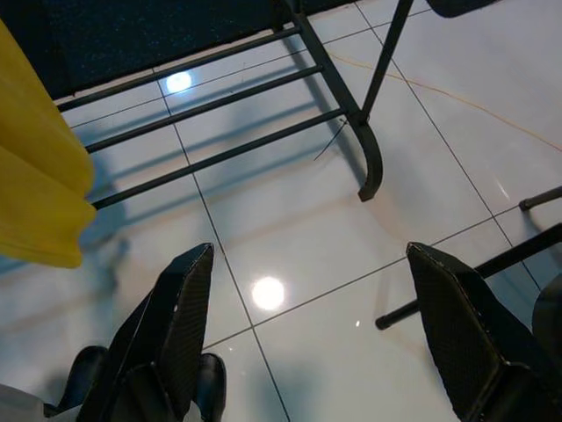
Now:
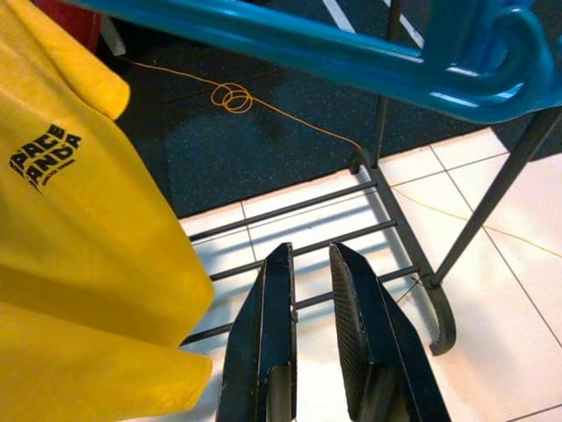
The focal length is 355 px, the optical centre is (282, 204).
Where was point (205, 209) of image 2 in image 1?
[109, 77]
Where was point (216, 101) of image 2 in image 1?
out of view
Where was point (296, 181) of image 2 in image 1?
[214, 42]
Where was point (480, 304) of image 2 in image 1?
[404, 151]
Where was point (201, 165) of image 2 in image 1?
[98, 27]
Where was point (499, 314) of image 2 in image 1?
[420, 158]
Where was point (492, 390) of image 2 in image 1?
[413, 222]
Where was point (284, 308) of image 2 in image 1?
on the gripper
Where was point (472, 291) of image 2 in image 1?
[397, 140]
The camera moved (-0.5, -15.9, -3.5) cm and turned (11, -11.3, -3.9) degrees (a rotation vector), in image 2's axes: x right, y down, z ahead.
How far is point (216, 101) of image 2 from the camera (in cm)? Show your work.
In image 1: out of view, so can't triangulate
Estimated depth ≈ 116.2 cm
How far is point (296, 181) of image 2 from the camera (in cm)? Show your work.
In image 1: (214, 42)
Lens distortion: small
Without the rotation = (214, 42) rotated by (-11, 11.3, 3.9) degrees = (295, 119)
Parallax in y = 119 − 181 = -62 px
Pixels from centre = 119 − 204 = -85 px
Depth = (focal length × move down − pixels from centre × move ahead) / parallax = (355 × (-15.9) − (-85) × (-3.5)) / (-62) = (-5644.5 − 297.5) / (-62) = -5942 / (-62) = 95.8 cm
